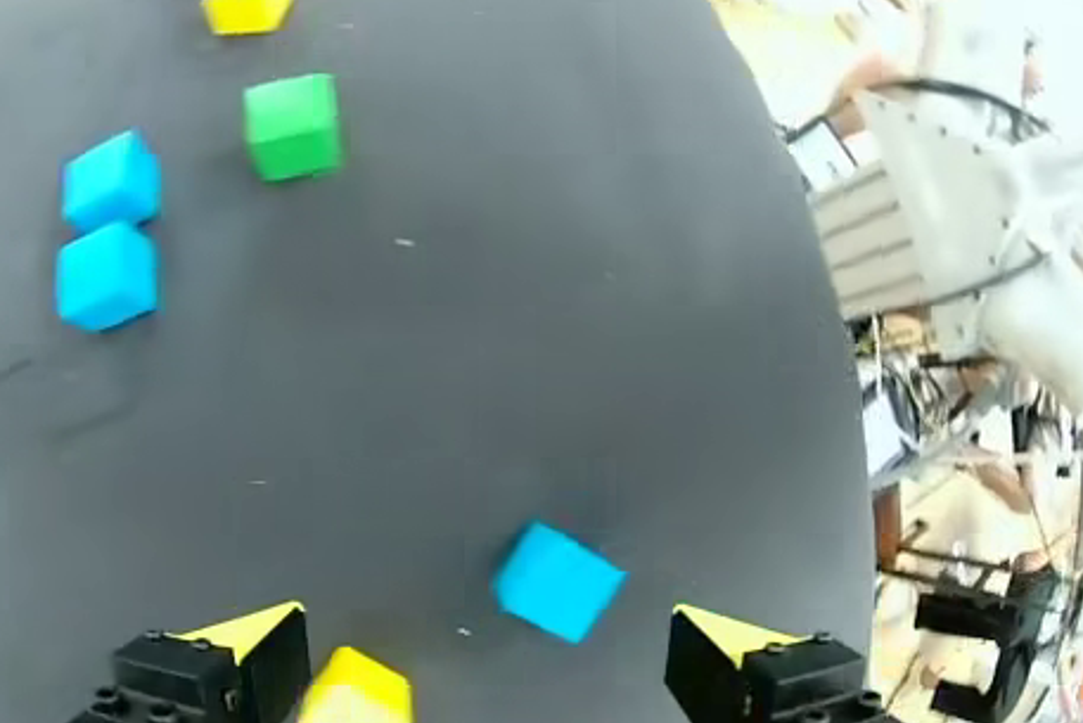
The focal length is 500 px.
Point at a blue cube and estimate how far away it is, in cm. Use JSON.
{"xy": [555, 584], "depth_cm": 15.7}
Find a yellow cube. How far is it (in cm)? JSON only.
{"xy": [356, 709], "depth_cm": 14.5}
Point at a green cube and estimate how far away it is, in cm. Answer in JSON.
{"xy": [287, 112], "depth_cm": 14.3}
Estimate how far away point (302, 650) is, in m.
0.103
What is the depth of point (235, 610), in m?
0.167
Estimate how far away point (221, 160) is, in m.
0.167
